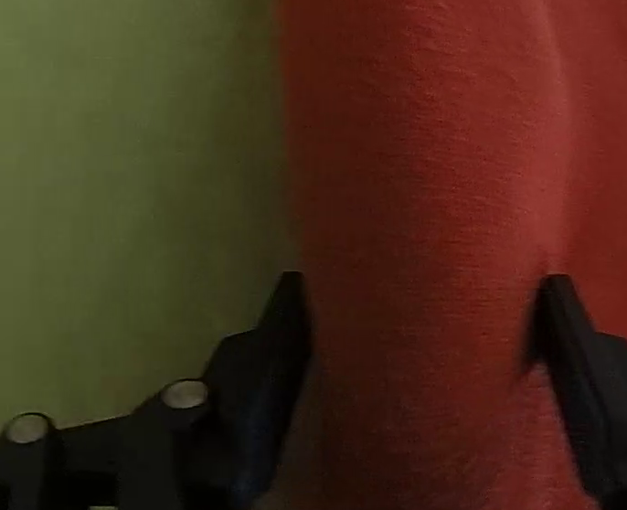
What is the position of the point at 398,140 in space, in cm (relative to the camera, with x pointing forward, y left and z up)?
(9.4, -1.4, 1.9)

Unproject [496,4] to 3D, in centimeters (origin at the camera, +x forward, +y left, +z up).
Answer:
(10.2, -3.6, 5.0)

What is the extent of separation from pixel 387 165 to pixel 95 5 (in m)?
0.085

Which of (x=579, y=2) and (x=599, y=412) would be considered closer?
(x=599, y=412)

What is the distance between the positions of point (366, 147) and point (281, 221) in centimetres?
4.5

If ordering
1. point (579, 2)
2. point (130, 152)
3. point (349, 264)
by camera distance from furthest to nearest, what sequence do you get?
point (579, 2)
point (130, 152)
point (349, 264)

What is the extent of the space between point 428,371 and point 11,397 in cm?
8.7

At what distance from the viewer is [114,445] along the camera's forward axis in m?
0.082

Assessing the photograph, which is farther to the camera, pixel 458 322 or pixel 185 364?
pixel 185 364

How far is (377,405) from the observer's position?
0.094m

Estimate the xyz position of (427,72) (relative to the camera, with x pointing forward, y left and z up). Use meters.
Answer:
(0.094, -0.020, 0.032)

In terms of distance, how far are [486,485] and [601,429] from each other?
0.029 m

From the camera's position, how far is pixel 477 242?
0.094 m

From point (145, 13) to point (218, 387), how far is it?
0.091m

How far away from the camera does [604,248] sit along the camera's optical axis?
136mm

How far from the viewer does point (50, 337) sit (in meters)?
0.114

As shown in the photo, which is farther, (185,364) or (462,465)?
(185,364)

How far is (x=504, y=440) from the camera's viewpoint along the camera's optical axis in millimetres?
96

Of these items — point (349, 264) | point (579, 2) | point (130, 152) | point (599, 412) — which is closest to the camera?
point (599, 412)

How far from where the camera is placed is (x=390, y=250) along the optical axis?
0.094 meters

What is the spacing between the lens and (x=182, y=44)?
130 mm

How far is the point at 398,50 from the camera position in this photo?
0.094 m

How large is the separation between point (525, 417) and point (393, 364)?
30 mm
